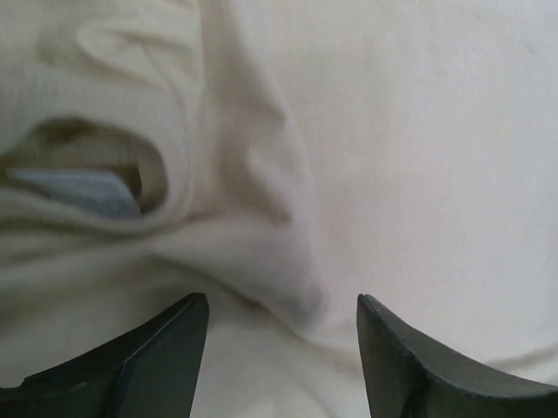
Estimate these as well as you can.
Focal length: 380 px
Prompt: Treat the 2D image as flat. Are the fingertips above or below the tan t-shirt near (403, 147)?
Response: below

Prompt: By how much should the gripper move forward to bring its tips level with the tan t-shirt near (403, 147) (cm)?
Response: about 7.5 centimeters

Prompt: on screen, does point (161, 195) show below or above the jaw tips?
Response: above

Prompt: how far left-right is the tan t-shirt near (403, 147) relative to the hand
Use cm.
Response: 5.8 centimeters right

